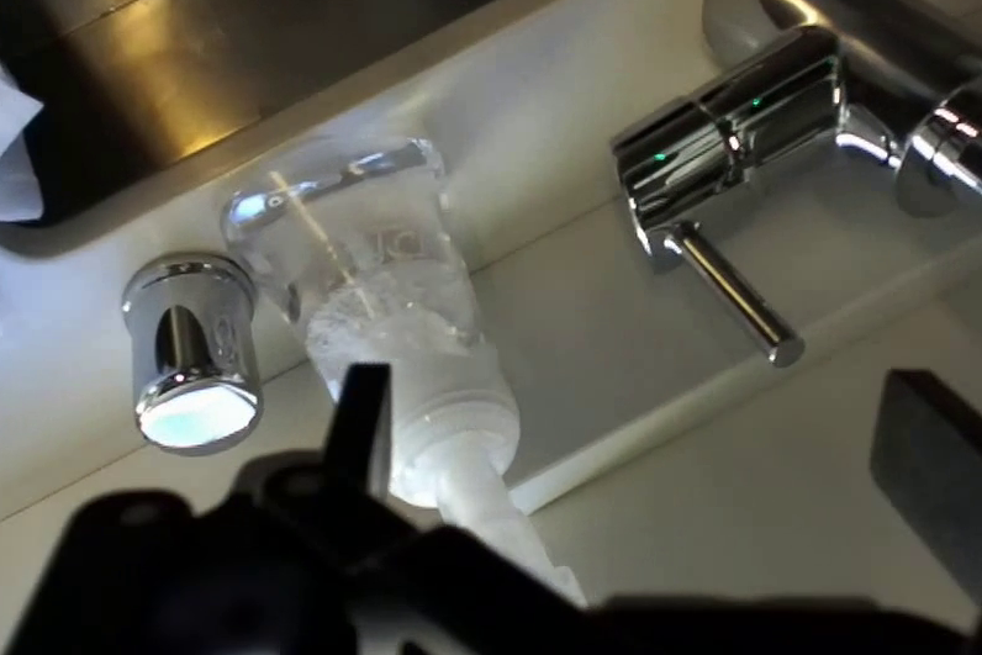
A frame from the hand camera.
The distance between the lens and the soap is 27.7 centimeters.
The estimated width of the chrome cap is 4.0 centimeters.
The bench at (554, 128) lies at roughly 34.9 centimeters from the camera.
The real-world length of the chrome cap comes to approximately 7.3 centimeters.
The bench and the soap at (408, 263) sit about 10.4 centimeters from each other.
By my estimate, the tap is 28.1 centimeters from the camera.
